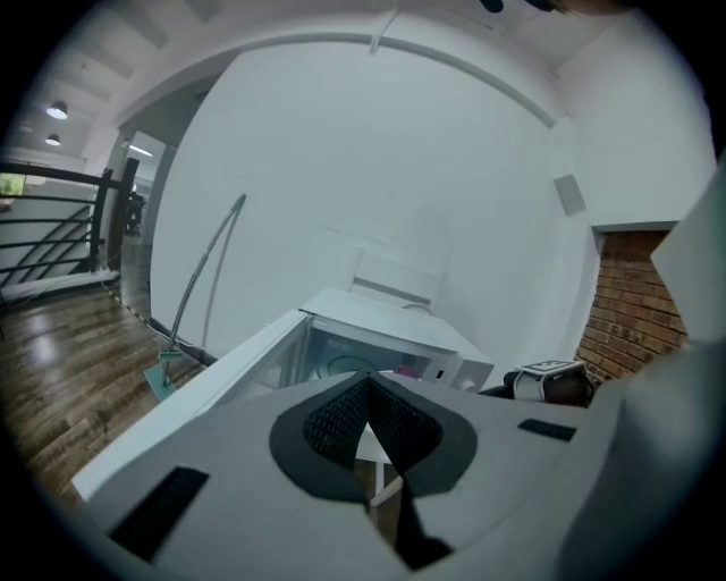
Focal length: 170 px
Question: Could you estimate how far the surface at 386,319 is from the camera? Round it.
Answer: 43 cm.

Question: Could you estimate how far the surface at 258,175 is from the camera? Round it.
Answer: 59 cm.

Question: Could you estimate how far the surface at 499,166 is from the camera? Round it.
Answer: 58 cm.

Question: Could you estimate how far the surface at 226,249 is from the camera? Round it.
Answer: 64 cm.

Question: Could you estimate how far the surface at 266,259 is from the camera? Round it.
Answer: 64 cm.

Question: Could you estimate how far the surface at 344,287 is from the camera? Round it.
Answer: 65 cm.

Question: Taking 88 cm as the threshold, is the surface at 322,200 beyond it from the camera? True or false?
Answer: False.

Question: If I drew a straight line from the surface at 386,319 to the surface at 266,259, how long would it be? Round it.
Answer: 55 cm.

